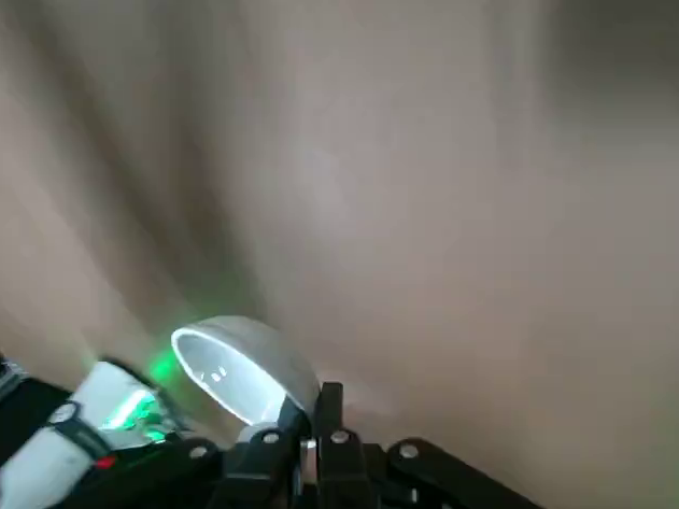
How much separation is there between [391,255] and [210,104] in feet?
0.639

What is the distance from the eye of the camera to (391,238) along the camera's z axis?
34.7 centimetres

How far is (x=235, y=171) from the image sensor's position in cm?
37.6

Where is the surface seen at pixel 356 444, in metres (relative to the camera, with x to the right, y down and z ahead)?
(0.004, 0.048, 0.105)

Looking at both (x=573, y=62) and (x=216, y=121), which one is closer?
(x=573, y=62)

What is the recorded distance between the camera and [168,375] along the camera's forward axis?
0.778 m

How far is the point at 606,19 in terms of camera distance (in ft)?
0.659

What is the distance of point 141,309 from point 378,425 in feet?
1.290

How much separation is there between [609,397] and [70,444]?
0.765m

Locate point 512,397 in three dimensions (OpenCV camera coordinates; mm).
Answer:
(172, 142, 411)

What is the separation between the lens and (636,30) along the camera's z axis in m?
0.199

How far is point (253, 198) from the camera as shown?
0.387 metres

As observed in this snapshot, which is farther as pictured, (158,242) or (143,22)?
(158,242)

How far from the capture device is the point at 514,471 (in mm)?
496

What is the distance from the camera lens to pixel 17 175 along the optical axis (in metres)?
0.539

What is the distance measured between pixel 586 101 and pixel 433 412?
37.5 cm

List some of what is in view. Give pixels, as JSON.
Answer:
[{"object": "cup", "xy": [249, 363]}]

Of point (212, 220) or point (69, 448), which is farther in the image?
point (69, 448)
